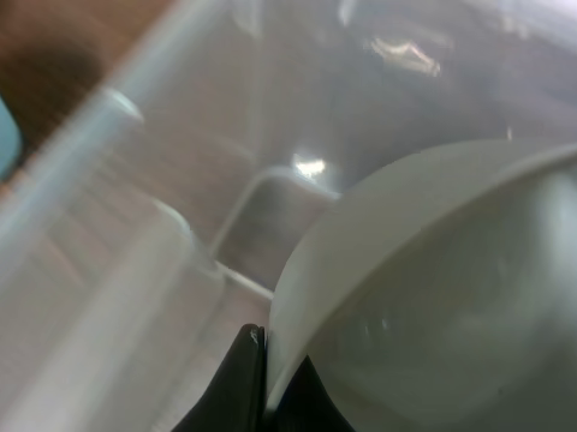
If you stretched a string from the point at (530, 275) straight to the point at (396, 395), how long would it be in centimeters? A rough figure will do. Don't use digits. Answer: Six centimetres
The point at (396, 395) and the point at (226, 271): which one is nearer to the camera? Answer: The point at (396, 395)
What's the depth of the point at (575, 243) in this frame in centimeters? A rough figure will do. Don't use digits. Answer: Thirteen centimetres
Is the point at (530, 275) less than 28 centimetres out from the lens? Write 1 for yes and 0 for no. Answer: 1
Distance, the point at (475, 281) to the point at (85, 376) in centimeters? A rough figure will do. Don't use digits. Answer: Eighteen centimetres
